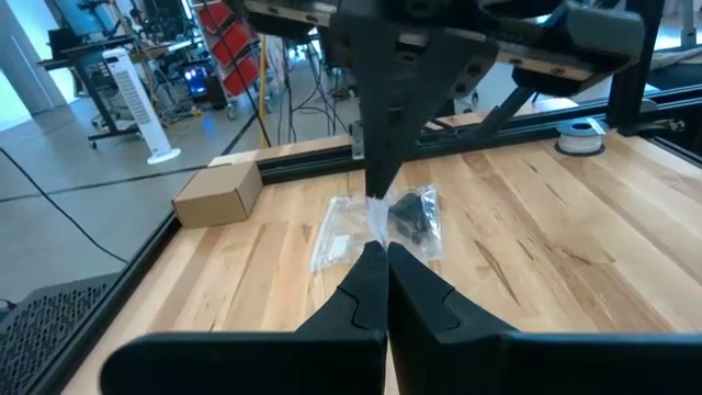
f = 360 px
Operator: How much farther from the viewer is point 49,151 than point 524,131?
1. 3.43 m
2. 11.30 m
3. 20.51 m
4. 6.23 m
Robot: 1
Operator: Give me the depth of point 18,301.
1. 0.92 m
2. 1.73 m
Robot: 2
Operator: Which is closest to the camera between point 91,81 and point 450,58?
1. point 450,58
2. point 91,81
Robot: 1
